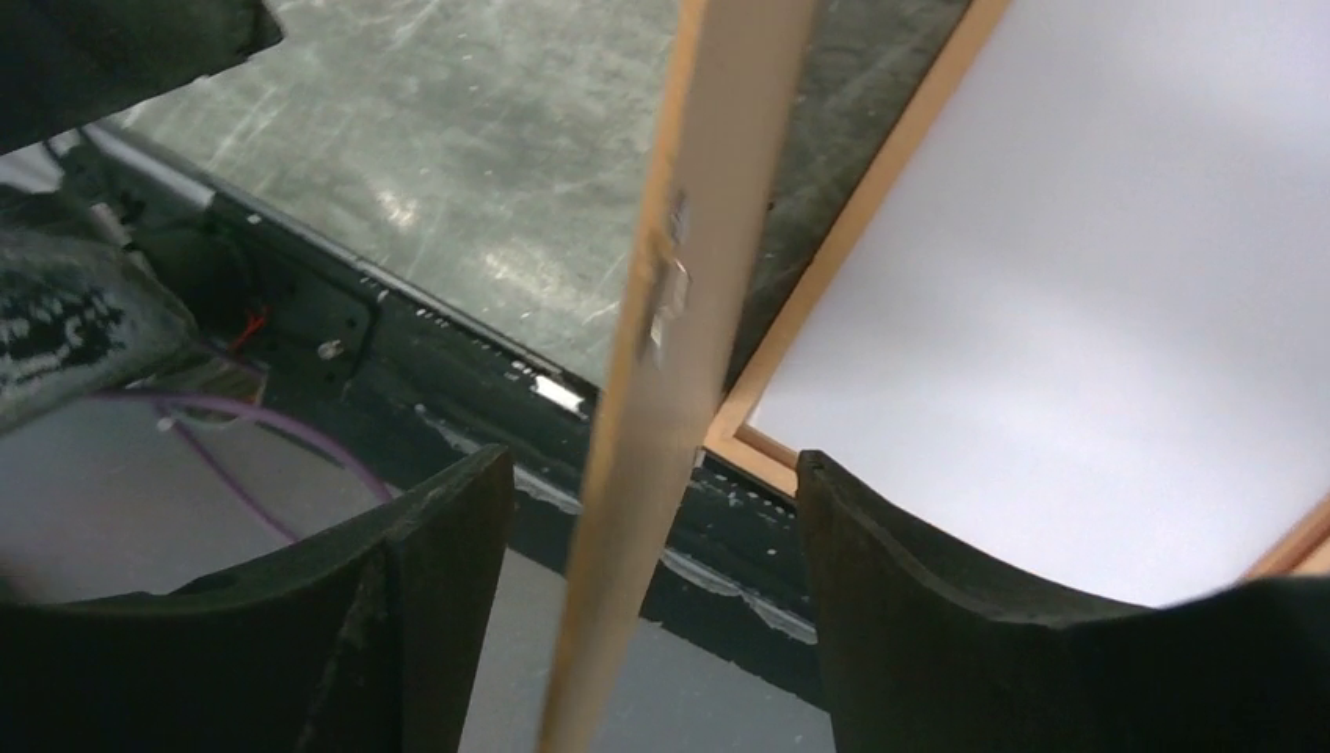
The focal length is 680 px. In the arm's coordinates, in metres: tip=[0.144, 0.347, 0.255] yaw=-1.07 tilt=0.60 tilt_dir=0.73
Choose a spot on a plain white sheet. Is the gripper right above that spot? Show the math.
Plain white sheet: at (1054, 369)
Where the gripper would land: (736, 282)
Gap right in the image ≈ 0.176 m
Gap up in the image ≈ -0.044 m
Image right, in the arm's axes = (cos(yaw), sin(yaw)) = (cos(-1.07), sin(-1.07)) = (0.480, -0.877)
Image up, in the arm's axes = (-sin(yaw), cos(yaw)) = (0.877, 0.480)
Move = gap right × image right + gap up × image up = 0.176 × (0.480, -0.877) + (-0.044) × (0.877, 0.480) = (0.046, -0.175) m
Target = tip + move = (0.144, 0.347) + (0.046, -0.175) = (0.190, 0.172) m
Distance to move = √(0.046² + (-0.175)²) = 0.181 m
Lined up (within 0.02 m)? 0.181 ≥ 0.02, so no
